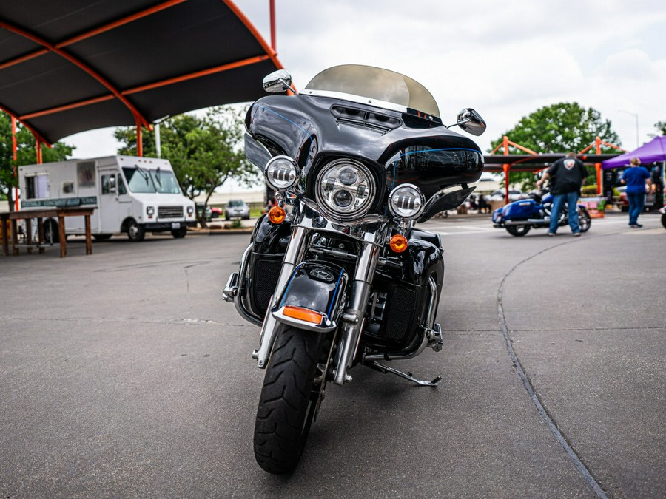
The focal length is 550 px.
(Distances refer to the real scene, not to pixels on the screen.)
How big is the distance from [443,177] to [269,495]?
1621 millimetres

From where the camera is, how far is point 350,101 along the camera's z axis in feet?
9.03

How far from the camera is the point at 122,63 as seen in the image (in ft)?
47.6

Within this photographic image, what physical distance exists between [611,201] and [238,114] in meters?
21.5

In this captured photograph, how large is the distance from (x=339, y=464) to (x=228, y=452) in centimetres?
50

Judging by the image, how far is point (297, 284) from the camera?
2312 mm

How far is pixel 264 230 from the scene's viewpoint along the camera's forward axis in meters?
3.01

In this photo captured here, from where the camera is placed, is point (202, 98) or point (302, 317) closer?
point (302, 317)

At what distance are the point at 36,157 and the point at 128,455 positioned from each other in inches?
842

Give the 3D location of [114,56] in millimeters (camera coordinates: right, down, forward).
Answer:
(-5644, -4985, 14141)

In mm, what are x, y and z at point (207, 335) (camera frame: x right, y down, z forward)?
(-1035, 708, 4520)

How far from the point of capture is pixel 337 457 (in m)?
2.37

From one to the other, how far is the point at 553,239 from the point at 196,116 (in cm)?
3117

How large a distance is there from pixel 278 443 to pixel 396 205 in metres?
1.11

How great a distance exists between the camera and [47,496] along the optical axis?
6.81 ft

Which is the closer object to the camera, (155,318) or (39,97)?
(155,318)

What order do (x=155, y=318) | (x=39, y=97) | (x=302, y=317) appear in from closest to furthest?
1. (x=302, y=317)
2. (x=155, y=318)
3. (x=39, y=97)

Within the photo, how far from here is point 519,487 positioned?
211 centimetres

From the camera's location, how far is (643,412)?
2766mm

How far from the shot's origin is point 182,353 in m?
3.98

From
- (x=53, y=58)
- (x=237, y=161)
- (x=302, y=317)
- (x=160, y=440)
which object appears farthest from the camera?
(x=237, y=161)

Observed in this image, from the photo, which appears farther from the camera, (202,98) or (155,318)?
(202,98)

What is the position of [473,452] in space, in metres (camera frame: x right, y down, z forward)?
(0.62, 0.89, 2.40)
